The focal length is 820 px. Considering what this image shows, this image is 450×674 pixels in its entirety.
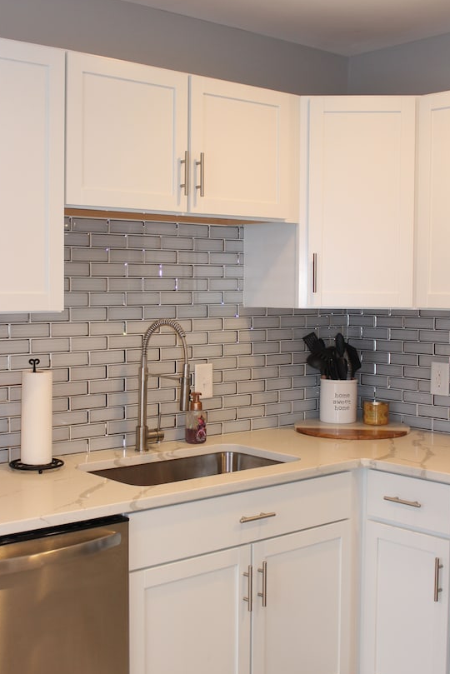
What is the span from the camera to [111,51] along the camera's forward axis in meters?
2.84

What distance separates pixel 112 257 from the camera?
2868 mm

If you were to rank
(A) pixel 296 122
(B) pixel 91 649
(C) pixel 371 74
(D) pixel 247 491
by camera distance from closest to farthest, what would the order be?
(B) pixel 91 649
(D) pixel 247 491
(A) pixel 296 122
(C) pixel 371 74

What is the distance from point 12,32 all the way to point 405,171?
4.73 feet

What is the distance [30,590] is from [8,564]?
3.8 inches

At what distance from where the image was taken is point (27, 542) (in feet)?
6.59

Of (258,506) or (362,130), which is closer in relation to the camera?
(258,506)

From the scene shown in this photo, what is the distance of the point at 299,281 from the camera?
3053 mm

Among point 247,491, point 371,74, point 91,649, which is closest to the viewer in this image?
point 91,649

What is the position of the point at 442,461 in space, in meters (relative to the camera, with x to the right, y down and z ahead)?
(0.73, 0.42, 2.78)

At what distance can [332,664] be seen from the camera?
2.80 m

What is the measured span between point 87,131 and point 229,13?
946 mm

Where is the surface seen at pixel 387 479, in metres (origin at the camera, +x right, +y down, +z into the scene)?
(0.55, 0.48, 2.79)

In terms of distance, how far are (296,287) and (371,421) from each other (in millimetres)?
702

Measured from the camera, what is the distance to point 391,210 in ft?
9.92

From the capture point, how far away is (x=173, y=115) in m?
2.62

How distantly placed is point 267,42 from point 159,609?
7.29 feet

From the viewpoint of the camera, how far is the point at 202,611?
2405mm

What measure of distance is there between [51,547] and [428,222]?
1779mm

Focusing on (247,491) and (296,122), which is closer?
(247,491)

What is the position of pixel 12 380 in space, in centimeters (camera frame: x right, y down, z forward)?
(-69, 14, 264)

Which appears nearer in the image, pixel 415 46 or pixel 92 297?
pixel 92 297

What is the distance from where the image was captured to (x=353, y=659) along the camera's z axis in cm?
287
